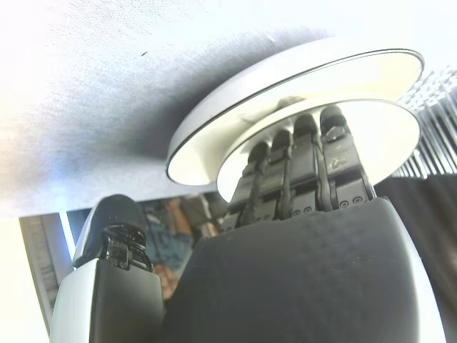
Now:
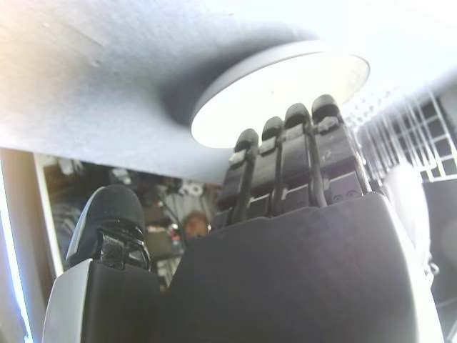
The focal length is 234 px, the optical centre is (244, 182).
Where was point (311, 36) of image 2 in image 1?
[311, 37]
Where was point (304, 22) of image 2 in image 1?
[286, 23]
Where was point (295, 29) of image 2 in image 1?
[276, 38]
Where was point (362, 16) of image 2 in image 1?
out of view
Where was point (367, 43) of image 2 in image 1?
[423, 13]
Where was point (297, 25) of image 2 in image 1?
[275, 31]
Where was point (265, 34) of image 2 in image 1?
[229, 60]
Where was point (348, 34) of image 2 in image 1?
[380, 13]
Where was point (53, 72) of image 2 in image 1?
out of view
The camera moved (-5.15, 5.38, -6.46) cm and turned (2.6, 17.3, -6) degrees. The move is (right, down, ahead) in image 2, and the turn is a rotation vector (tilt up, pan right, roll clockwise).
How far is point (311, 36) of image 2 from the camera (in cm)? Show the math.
Same point in image 1: (311, 37)
Lens distortion: small
Without the rotation = (311, 37) rotated by (-2.6, -17.3, 6) degrees = (251, 61)
Shift in x = 251 - 311 = -60 px
Pixels from centre = 251 - 244 = 7 px
Depth = (focal length × move right - pixels from centre × move ahead) / shift = (234 × (-5.15) - 7 × (-6.46)) / (-60) = (-1205.1 - (-45.22)) / (-60) = -1159.88 / (-60) = 19.3 cm
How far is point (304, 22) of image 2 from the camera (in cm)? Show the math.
Same point in image 1: (286, 23)
Lens distortion: small
Without the rotation = (286, 23) rotated by (-2.6, -17.3, 6) degrees = (230, 42)
Shift in x = 230 - 304 = -74 px
Pixels from centre = 230 - 244 = -14 px
Depth = (focal length × move right - pixels from centre × move ahead) / shift = (234 × (-5.15) - (-14) × (-6.46)) / (-74) = (-1205.1 - 90.44) / (-74) = -1295.54 / (-74) = 17.5 cm
